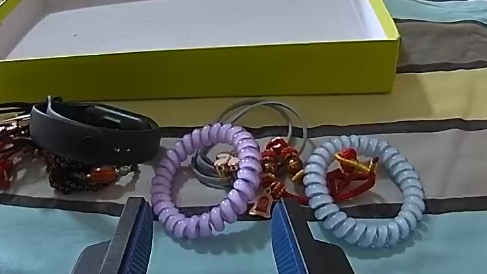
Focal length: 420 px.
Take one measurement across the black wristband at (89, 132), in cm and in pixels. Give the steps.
Physical size ≈ 5.8 cm
Opposite edges: (31, 121), (159, 147)
Apparent size = √((159 - 31)² + (147 - 121)²) = 131 px
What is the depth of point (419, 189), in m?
0.15
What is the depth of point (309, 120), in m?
0.21
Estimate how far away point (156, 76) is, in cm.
22.0
